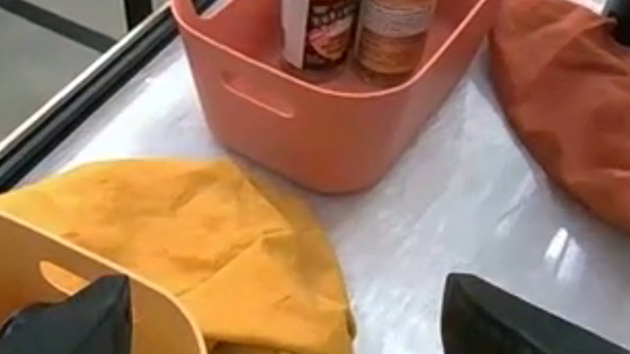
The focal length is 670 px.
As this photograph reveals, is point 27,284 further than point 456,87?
No

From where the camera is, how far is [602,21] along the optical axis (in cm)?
60.2

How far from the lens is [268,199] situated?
460 millimetres

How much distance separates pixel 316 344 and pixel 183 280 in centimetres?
9.5

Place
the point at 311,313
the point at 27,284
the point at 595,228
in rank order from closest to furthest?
the point at 27,284
the point at 311,313
the point at 595,228

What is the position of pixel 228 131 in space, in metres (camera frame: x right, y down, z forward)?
(-0.066, -0.034, 0.502)

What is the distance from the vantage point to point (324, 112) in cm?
42.4

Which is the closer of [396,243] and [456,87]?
[396,243]

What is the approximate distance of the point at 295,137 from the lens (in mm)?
459

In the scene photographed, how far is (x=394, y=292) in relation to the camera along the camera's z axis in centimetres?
45.8

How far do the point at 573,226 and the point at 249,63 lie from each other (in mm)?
263

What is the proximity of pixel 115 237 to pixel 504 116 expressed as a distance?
335 millimetres

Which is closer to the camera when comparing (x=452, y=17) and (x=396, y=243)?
(x=396, y=243)

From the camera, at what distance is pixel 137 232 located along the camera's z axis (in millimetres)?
438

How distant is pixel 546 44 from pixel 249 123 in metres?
0.27

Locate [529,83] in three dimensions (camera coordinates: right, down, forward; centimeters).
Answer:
(17.3, -7.6, 57.5)

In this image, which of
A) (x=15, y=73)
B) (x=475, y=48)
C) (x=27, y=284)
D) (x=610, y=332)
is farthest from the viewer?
(x=15, y=73)

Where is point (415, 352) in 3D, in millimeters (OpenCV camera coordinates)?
(62, 111, 430)

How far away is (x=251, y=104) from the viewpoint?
0.46m

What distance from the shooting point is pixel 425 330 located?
44.1cm

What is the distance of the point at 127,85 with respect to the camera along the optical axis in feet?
1.88

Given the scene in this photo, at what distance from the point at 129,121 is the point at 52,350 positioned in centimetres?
49.1
